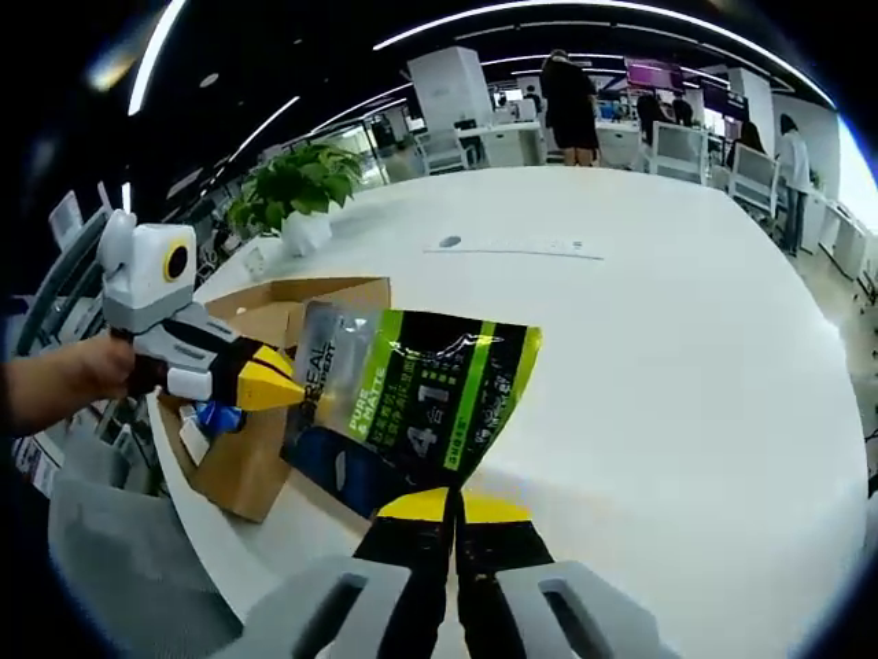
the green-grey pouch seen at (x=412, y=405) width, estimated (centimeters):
8.3
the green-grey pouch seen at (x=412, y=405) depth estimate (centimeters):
14.1
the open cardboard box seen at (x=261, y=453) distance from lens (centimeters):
21.4
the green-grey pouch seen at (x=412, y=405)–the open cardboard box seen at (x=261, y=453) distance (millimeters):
184
